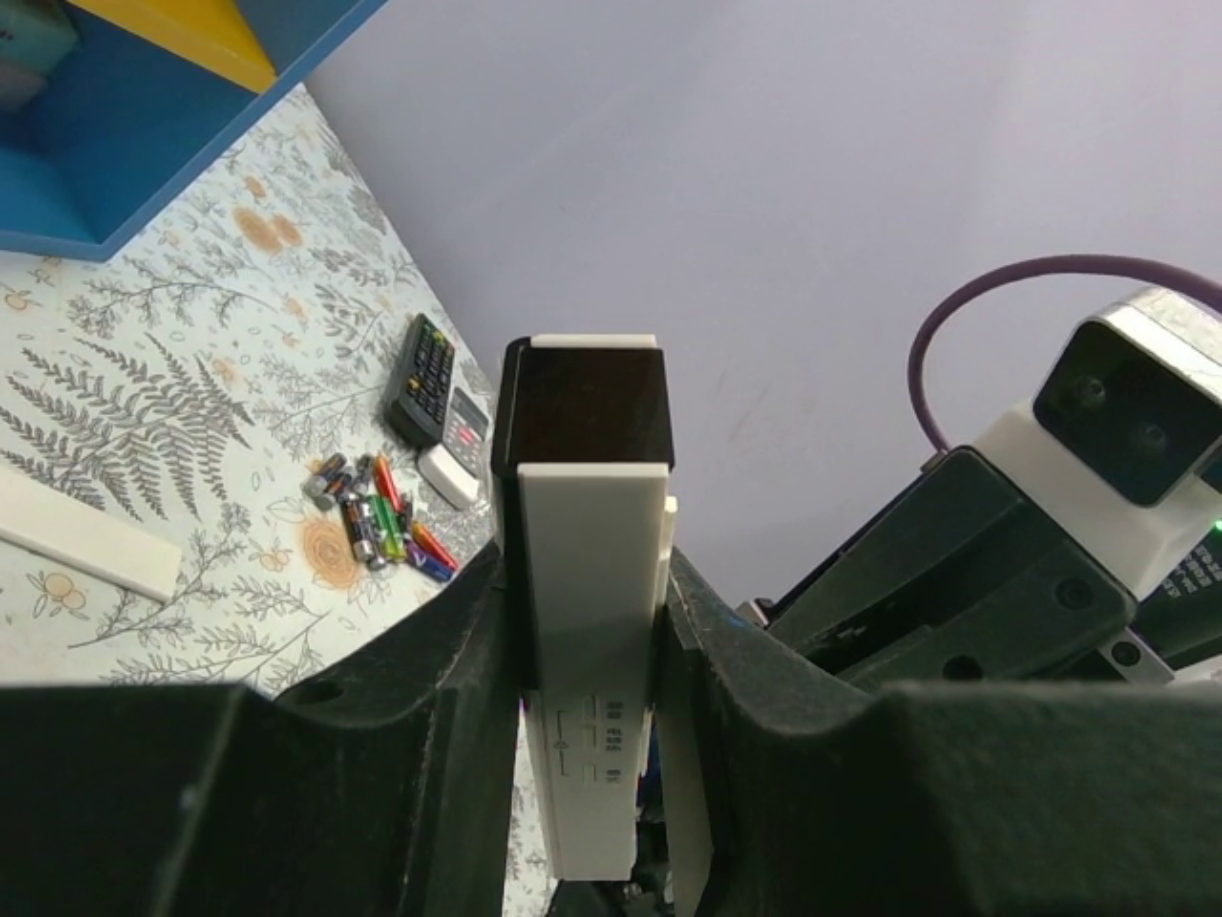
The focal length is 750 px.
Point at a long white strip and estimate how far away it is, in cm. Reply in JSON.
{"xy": [44, 520], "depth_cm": 28.3}
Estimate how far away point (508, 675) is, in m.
0.109
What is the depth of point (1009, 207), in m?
0.682
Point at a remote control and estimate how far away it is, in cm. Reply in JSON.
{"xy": [417, 392], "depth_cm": 56.3}
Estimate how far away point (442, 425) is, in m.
0.573
